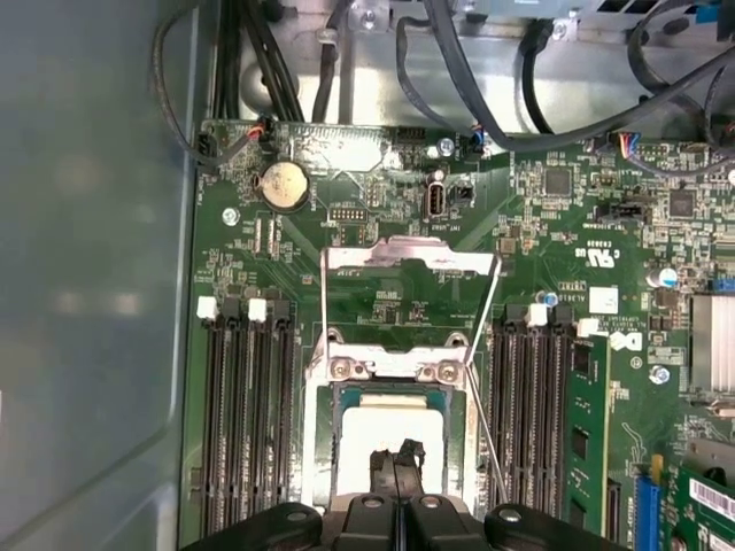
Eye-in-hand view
Let me know the depth of the open socket at <332, 396>.
a: 0.199 metres b: 0.067 metres c: 0.115 metres d: 0.039 metres
Answer: a: 0.199 metres
For the spot at pixel <318, 257> and the spot at pixel <18, 233>, which is farther from the camera?
a: the spot at pixel <18, 233> b: the spot at pixel <318, 257>
Answer: b: the spot at pixel <318, 257>
Measure the spot at pixel <118, 458> to the open socket at <332, 396>, straight line.
a: 0.136 metres b: 0.084 metres
Answer: b: 0.084 metres
How far does the spot at pixel <277, 458> lie from the point of view of this shot?
a: 0.101 metres b: 0.052 metres c: 0.197 metres
Answer: c: 0.197 metres
camera to the spot at pixel <502, 448> distance pls
a: 0.349 metres b: 0.200 metres
Answer: b: 0.200 metres
What's the camera depth reading for the spot at pixel <338, 60>?
a: 0.221 metres b: 0.764 metres c: 0.411 metres
Answer: a: 0.221 metres
Depth to the spot at pixel <118, 458>, please.
a: 0.149 metres b: 0.083 metres c: 0.046 metres d: 0.025 metres
Answer: a: 0.149 metres
